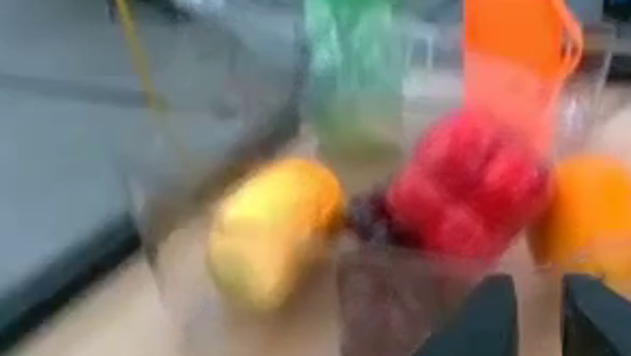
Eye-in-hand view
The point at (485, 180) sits 29.9 cm from the camera.
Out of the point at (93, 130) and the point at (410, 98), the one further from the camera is the point at (93, 130).
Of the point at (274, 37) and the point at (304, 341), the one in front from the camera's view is the point at (304, 341).
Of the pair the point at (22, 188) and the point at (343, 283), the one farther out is the point at (22, 188).
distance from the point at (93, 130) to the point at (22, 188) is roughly 51.2 cm
